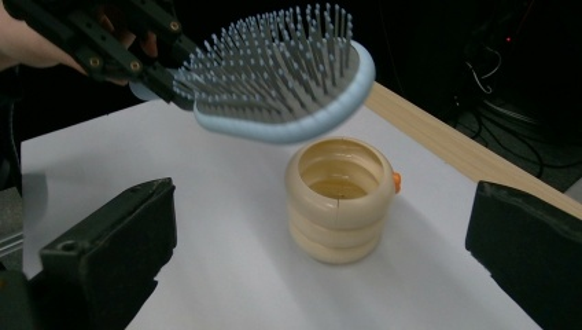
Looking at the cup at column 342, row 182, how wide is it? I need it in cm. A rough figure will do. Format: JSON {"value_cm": 10}
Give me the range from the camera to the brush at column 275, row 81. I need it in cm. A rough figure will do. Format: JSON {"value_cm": 14}
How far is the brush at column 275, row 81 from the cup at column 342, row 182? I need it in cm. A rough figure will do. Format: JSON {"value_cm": 20}
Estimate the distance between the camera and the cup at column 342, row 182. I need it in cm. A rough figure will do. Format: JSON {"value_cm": 32}
